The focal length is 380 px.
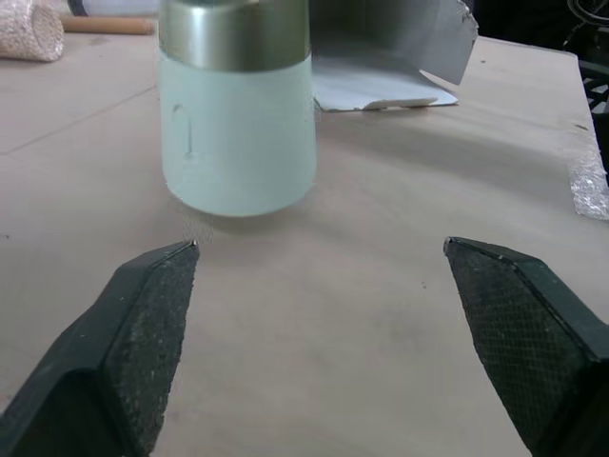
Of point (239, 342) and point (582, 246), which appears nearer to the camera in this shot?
point (239, 342)

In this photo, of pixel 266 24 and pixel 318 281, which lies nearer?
pixel 266 24

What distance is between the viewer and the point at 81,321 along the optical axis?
0.06 metres

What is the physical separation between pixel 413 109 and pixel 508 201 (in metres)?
0.14

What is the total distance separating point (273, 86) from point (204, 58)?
0.03 meters

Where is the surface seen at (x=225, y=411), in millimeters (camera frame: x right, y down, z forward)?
(-28, 65, 133)

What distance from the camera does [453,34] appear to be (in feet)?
1.26

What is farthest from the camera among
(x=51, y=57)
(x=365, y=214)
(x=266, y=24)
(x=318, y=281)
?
(x=51, y=57)

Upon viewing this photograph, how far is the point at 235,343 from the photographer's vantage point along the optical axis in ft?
0.51

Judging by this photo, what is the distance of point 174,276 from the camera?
0.08 meters

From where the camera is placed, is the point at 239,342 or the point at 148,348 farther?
the point at 239,342

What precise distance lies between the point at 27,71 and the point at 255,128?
1.058 feet

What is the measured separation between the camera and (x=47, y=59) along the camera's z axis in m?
0.37

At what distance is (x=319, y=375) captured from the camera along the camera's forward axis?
148mm

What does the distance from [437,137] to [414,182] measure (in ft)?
0.27

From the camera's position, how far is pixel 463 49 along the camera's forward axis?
15.04 inches

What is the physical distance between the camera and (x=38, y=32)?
0.35 metres

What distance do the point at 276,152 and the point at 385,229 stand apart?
83 mm

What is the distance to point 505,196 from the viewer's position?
260 mm

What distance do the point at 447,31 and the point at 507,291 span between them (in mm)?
394

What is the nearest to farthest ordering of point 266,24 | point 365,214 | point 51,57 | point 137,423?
point 137,423
point 266,24
point 365,214
point 51,57

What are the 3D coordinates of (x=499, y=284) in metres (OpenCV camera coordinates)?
(0.040, 0.012, 0.078)

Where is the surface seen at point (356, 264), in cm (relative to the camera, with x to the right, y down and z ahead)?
(2.6, 1.9, 19.7)
